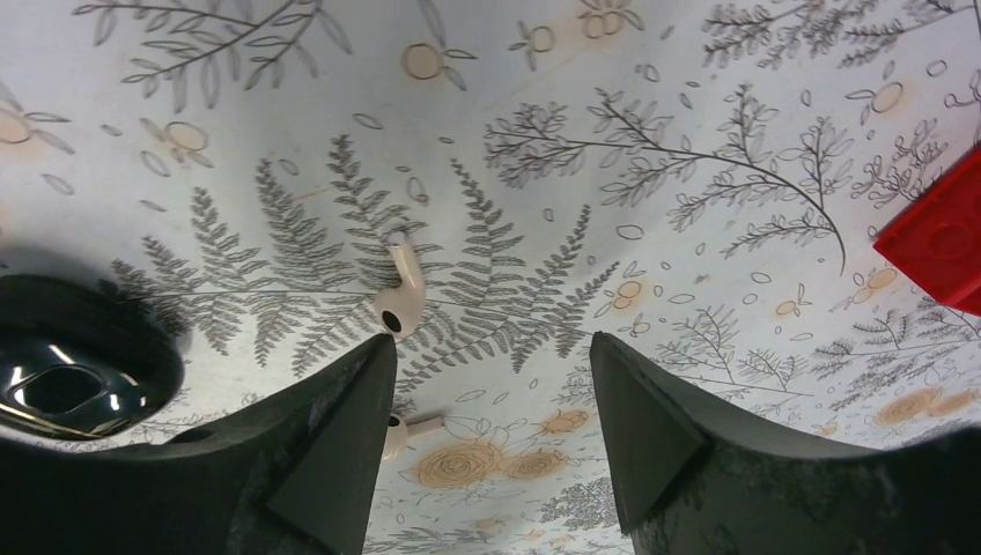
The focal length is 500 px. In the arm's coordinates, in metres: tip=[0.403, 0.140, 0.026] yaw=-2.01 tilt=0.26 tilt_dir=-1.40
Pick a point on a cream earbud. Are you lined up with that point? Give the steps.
Cream earbud: at (399, 303)
Where the gripper would land: (478, 295)
Gap right in the image ≈ -0.025 m
Gap up in the image ≈ 0.005 m
Image right, in the arm's axes = (cos(yaw), sin(yaw)) = (cos(-2.01), sin(-2.01)) = (-0.425, -0.905)
Image up, in the arm's axes = (-sin(yaw), cos(yaw)) = (0.905, -0.425)
Move = gap right × image right + gap up × image up = -0.025 × (-0.425, -0.905) + 0.005 × (0.905, -0.425) = (0.015, 0.021) m
Goal = tip + move = (0.403, 0.140) + (0.015, 0.021) = (0.418, 0.161) m
Distance to move = √(0.015² + 0.021²) = 0.026 m
Lined up (within 0.02 m)? 0.026 ≥ 0.02, so no
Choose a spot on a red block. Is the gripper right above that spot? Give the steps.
Red block: at (928, 242)
Where the gripper would land: (478, 295)
Gap right in the image ≈ 0.155 m
Gap up in the image ≈ 0.008 m
Image right, in the arm's axes = (cos(yaw), sin(yaw)) = (cos(-2.01), sin(-2.01)) = (-0.425, -0.905)
Image up, in the arm's axes = (-sin(yaw), cos(yaw)) = (0.905, -0.425)
Move = gap right × image right + gap up × image up = 0.155 × (-0.425, -0.905) + 0.008 × (0.905, -0.425) = (-0.059, -0.144) m
Goal = tip + move = (0.403, 0.140) + (-0.059, -0.144) = (0.344, -0.004) m
Distance to move = √((-0.059)² + (-0.144)²) = 0.156 m
Lined up (within 0.02 m)? 0.156 ≥ 0.02, so no
